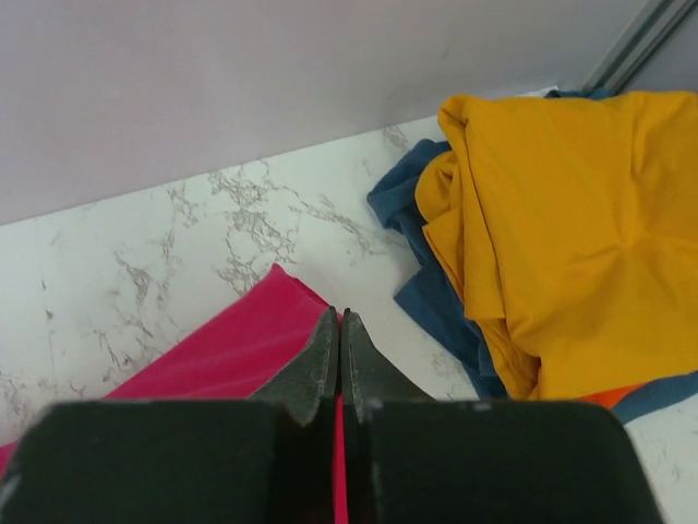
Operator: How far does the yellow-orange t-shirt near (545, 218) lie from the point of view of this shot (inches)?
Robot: 11.4
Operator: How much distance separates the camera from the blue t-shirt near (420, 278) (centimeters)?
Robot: 33.9
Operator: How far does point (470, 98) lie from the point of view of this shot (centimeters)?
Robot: 28.6
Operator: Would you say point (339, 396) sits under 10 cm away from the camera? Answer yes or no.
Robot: Yes.
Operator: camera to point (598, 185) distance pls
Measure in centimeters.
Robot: 30.6
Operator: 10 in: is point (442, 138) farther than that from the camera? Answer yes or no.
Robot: Yes.
